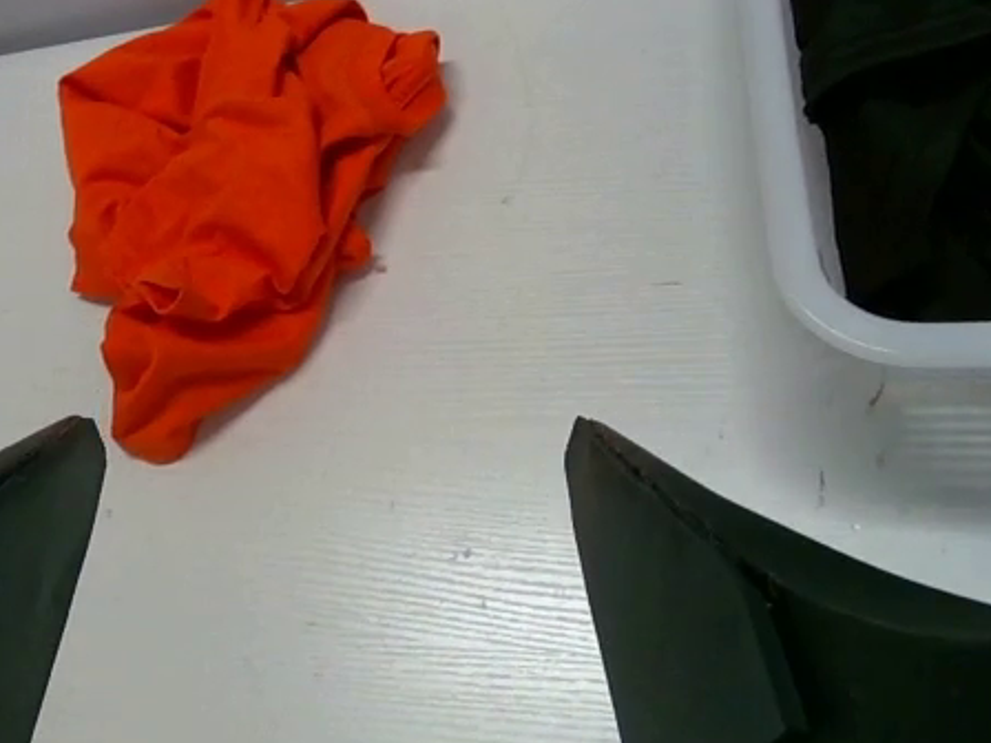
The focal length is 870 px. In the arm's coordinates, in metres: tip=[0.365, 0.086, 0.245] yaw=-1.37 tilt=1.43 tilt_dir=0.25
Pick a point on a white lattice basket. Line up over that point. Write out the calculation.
White lattice basket: at (768, 133)
Going straight down, the gripper lands at: (553, 672)
Error right in the image: about 0.108 m
Error up in the image: about 0.153 m
Image right, in the arm's axes = (cos(yaw), sin(yaw)) = (cos(-1.37), sin(-1.37)) = (0.199, -0.980)
Image up, in the arm's axes = (-sin(yaw), cos(yaw)) = (0.980, 0.199)
Move = error right * image right + error up * image up = 0.108 * (0.199, -0.980) + 0.153 * (0.980, 0.199) = (0.171, -0.075) m
Goal = tip + move = (0.365, 0.086) + (0.171, -0.075) = (0.536, 0.011) m
Distance to move = sqrt(0.171^2 + (-0.075)^2) = 0.187 m
Lined up already (within 0.02 m)? 0.187 >= 0.02, so no
